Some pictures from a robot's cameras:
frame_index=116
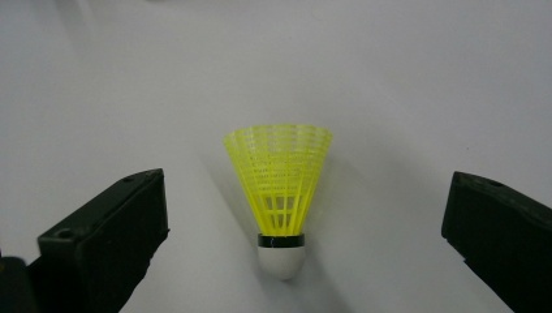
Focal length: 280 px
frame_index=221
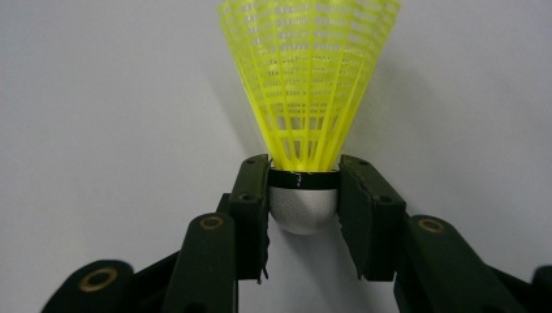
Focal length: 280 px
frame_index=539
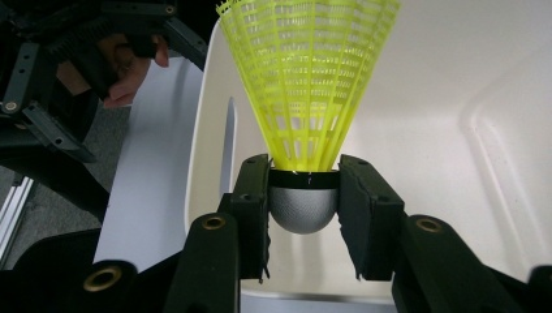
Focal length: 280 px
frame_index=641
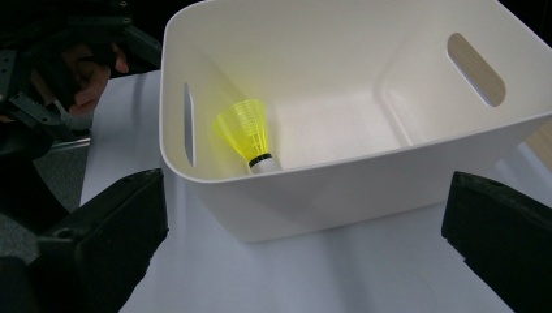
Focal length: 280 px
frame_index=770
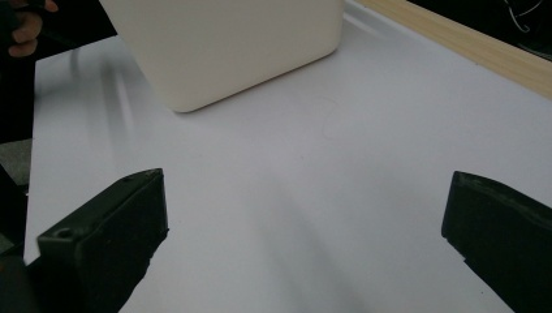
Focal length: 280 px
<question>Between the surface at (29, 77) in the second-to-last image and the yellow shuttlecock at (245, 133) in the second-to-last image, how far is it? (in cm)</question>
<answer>Around 18.0 cm.</answer>
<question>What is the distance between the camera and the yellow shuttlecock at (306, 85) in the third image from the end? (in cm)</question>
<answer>It's about 8.0 cm away.</answer>
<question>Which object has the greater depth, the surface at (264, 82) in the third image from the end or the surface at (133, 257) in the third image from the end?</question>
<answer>It's the surface at (133, 257) in the third image from the end.</answer>
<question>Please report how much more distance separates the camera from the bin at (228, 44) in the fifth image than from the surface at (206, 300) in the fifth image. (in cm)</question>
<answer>8.6 cm more distance.</answer>
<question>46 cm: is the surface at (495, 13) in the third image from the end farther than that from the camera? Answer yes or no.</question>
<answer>no</answer>
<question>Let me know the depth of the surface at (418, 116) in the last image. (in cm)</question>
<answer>29.2 cm, roughly.</answer>
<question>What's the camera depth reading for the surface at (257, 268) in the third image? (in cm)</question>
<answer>It's about 7.6 cm away.</answer>
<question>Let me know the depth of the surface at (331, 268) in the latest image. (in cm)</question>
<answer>Estimated at 20.5 cm.</answer>
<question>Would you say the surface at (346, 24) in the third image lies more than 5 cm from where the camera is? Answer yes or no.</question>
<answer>yes</answer>
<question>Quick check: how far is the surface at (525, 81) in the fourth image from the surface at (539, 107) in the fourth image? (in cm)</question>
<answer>Straight line: 2.4 cm.</answer>
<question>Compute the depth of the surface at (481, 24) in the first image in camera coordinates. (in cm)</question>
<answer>25.3 cm or so.</answer>
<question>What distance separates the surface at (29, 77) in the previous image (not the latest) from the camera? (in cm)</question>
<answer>Close to 21.5 cm.</answer>
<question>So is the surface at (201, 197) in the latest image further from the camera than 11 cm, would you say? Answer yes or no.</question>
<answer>yes</answer>
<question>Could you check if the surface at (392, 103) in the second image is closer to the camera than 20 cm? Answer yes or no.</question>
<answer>yes</answer>
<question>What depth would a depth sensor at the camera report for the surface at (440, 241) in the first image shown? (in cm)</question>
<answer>Estimated at 16.5 cm.</answer>
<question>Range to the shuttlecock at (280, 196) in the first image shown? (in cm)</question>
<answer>I'd estimate 15.1 cm.</answer>
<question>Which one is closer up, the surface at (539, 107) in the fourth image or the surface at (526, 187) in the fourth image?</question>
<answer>The surface at (539, 107) in the fourth image is in front.</answer>
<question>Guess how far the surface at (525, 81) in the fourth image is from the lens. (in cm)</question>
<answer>I'd estimate 20.5 cm.</answer>
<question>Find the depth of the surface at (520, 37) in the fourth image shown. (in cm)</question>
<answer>Looks like 20.4 cm.</answer>
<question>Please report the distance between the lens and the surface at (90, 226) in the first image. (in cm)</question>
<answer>6.0 cm or so.</answer>
